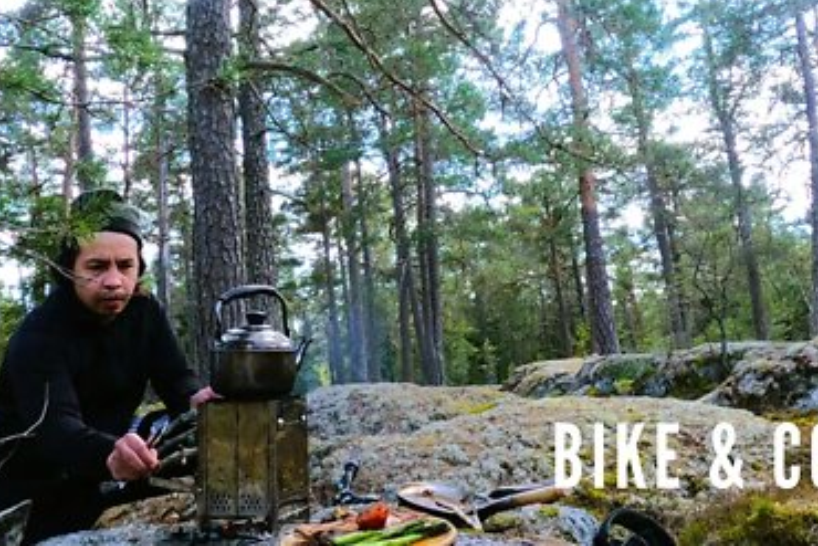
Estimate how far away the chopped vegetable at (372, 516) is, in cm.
220.3
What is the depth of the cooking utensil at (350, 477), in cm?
299.4
